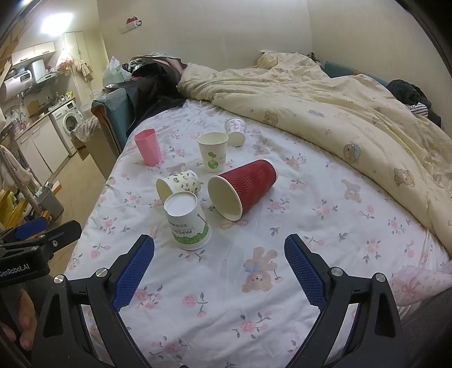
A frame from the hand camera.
Suppose someone insists the pink cup at [146, 142] is not farther from the camera than the red cup at [234, 190]. Are they right or wrong? Format: JSON
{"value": "wrong"}
Suppose the red cup at [234, 190] stays put and the pink cup at [146, 142] gets nudged toward it. Seen from the camera, does the pink cup at [146, 142] slide left or right? Format: JSON
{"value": "right"}
Placing cropped thumbnails of the pink cup at [146, 142] and the red cup at [234, 190] side by side in their original left-to-right order, which would be at the left end, the pink cup at [146, 142] or the red cup at [234, 190]? Format: JSON
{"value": "the pink cup"}
